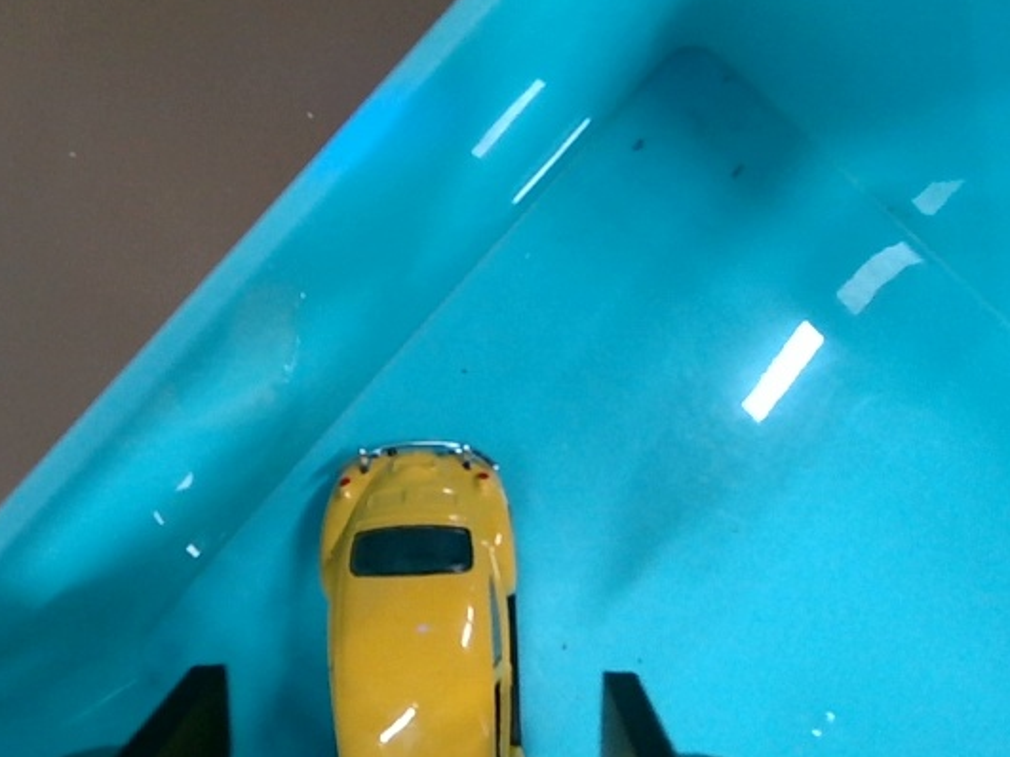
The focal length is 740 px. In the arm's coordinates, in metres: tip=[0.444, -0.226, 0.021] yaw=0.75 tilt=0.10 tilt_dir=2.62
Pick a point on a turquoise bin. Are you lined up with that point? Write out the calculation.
Turquoise bin: pixel (769, 579)
Where the gripper would land: (420, 696)
Offset right in the picture ≈ 0.088 m
Offset up in the picture ≈ 0.019 m
Picture right, in the arm's axes = (cos(yaw), sin(yaw)) = (cos(0.75), sin(0.75)) = (0.732, 0.682)
Picture up, in the arm's axes = (-sin(yaw), cos(yaw)) = (-0.682, 0.732)
Move = offset right × picture right + offset up × picture up = 0.088 × (0.732, 0.682) + 0.019 × (-0.682, 0.732) = (0.051, 0.074) m
Target = tip + move = (0.444, -0.226) + (0.051, 0.074) = (0.495, -0.152) m
Distance to move = √(0.051² + 0.074²) = 0.090 m
Lined up (within 0.02 m)? 0.090 ≥ 0.02, so no
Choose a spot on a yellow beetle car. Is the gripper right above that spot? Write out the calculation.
Yellow beetle car: pixel (423, 617)
Where the gripper would land: (420, 696)
Offset right in the picture ≈ 0.002 m
Offset up in the picture ≈ 0.021 m
Picture right, in the arm's axes = (cos(yaw), sin(yaw)) = (cos(0.75), sin(0.75)) = (0.732, 0.682)
Picture up, in the arm's axes = (-sin(yaw), cos(yaw)) = (-0.682, 0.732)
Move = offset right × picture right + offset up × picture up = 0.002 × (0.732, 0.682) + 0.021 × (-0.682, 0.732) = (-0.013, 0.017) m
Target = tip + move = (0.444, -0.226) + (-0.013, 0.017) = (0.431, -0.209) m
Distance to move = √((-0.013)² + 0.017²) = 0.021 m
Lined up (within 0.02 m)? 0.021 ≥ 0.02, so no
